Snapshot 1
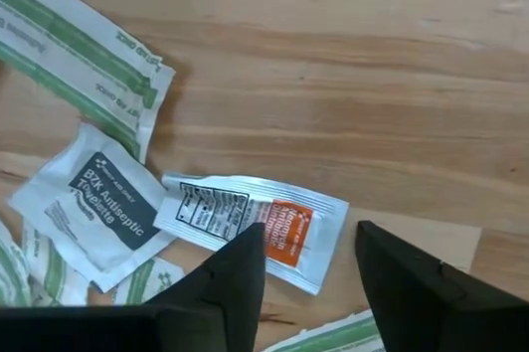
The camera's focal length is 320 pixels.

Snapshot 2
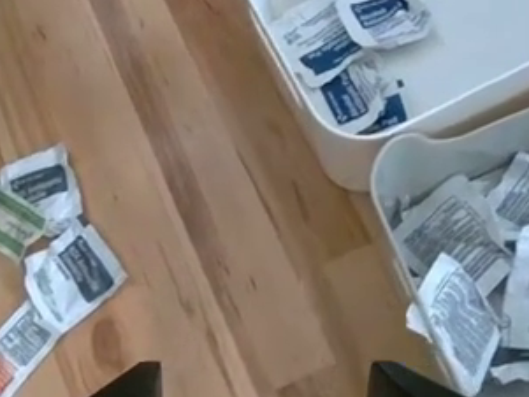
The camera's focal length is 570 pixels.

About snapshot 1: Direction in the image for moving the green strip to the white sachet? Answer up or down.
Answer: down
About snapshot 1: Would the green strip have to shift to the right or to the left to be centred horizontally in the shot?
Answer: right
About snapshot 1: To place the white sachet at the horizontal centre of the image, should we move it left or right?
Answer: right
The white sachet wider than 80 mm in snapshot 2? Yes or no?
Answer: no
